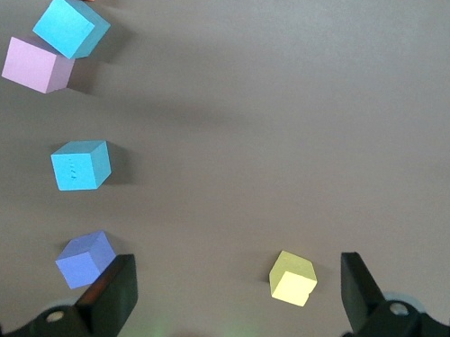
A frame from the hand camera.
Question: Treated as a south-up map, would the light blue block near column 71, row 27 lie to the north of the light blue cube near column 81, row 163?
Answer: no

Question: If a scanner read this picture from top to bottom, which of the light blue block near column 71, row 27 or the light blue cube near column 81, row 163 would get scanned last?
Answer: the light blue cube

